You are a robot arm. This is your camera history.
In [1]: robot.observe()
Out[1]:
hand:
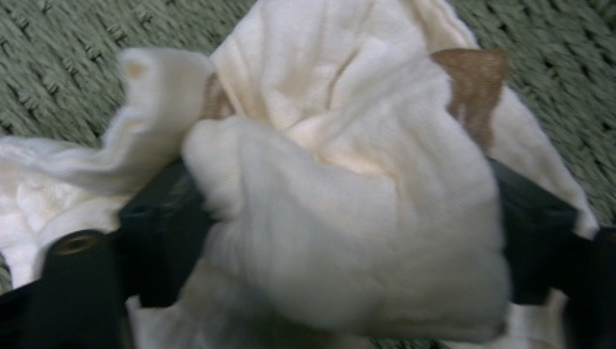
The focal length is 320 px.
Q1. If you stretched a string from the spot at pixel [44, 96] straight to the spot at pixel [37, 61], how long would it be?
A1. 1.2 cm

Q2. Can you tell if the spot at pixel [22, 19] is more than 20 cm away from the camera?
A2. No

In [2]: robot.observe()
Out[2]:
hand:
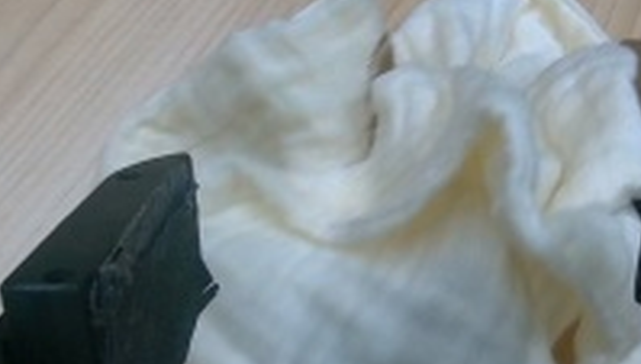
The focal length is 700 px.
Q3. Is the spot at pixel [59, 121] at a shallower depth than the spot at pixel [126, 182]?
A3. No

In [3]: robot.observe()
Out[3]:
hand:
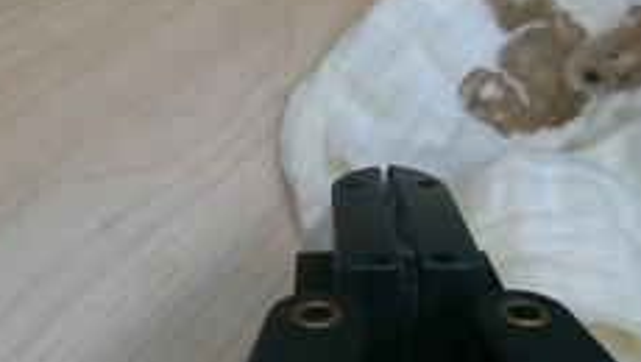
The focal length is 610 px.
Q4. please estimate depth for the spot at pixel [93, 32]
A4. 17.7 cm

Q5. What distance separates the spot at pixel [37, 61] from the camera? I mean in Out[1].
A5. 11.1 cm

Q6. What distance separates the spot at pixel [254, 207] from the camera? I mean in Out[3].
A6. 15.8 cm

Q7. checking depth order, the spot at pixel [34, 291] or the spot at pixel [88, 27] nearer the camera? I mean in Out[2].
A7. The spot at pixel [34, 291]

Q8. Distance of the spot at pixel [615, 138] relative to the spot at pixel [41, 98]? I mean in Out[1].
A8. 20.4 cm

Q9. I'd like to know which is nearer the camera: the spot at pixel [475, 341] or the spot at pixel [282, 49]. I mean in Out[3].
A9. The spot at pixel [475, 341]

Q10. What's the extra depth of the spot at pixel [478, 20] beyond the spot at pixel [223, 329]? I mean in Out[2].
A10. 3.7 cm

